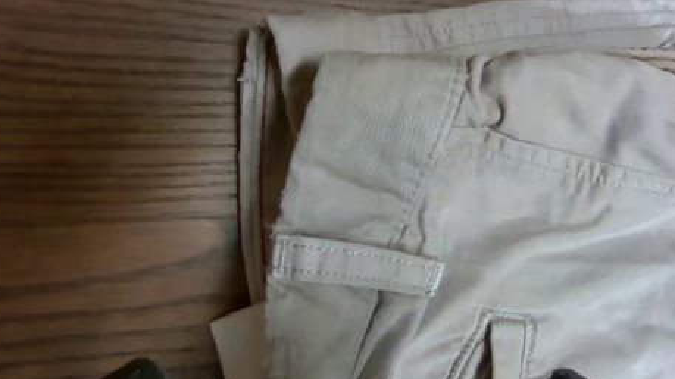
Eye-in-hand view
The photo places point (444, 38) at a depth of 7.0 inches.
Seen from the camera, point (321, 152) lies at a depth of 4.8 inches.
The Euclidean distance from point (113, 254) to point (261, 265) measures 1.8 inches.
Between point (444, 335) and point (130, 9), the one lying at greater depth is point (444, 335).
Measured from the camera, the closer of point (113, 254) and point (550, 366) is point (113, 254).
